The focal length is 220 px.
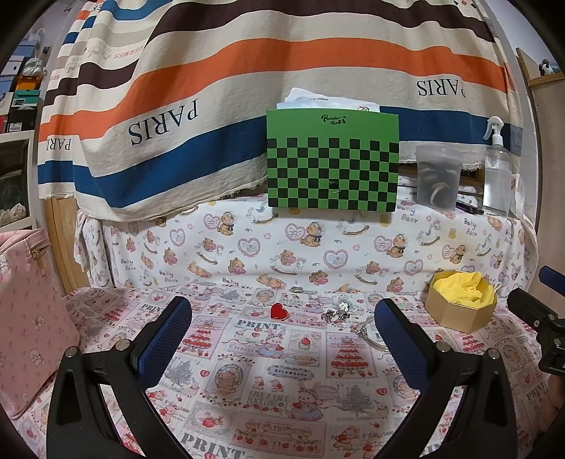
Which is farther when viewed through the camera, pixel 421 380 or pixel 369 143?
pixel 369 143

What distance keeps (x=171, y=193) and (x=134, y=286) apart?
0.250 m

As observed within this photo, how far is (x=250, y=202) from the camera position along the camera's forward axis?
0.321m

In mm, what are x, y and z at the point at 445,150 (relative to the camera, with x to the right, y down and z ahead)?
(257, -133, 248)

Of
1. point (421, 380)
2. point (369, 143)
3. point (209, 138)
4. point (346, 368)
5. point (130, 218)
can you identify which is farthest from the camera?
point (130, 218)

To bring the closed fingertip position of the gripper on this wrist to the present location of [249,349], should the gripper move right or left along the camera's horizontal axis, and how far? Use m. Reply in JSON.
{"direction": "left", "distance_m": 0.034}

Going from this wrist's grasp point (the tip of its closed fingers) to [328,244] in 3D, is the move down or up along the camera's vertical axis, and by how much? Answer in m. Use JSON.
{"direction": "up", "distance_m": 0.023}

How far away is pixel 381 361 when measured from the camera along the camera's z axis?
18.7 cm

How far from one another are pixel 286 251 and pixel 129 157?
0.292 m

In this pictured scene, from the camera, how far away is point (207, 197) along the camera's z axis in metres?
0.330

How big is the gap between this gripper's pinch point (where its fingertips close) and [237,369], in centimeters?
12.0

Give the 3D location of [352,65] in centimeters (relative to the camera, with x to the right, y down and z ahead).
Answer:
(12.6, -30.2, 28.1)

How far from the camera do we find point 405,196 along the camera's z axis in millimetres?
364

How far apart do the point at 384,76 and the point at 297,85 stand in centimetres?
16.1

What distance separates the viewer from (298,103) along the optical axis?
0.882 feet

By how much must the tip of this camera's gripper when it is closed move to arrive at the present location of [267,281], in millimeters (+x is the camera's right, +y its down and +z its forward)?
(-23, 41, 221)

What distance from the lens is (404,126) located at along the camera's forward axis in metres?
0.320

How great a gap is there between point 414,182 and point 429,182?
0.251 feet

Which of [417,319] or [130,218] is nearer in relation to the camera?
[417,319]

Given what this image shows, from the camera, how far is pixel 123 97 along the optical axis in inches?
8.71

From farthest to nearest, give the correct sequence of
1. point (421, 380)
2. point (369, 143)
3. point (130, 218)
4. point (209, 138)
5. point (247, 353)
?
point (130, 218) > point (209, 138) > point (369, 143) > point (247, 353) > point (421, 380)

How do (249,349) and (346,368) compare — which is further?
(249,349)

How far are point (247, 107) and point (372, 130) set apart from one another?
18.6cm

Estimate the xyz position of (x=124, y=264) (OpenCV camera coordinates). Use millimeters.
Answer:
(-342, 62, 381)

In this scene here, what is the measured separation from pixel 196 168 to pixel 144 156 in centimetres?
9.3

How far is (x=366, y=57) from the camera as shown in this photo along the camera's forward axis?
0.268 meters

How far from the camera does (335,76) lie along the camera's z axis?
298 millimetres
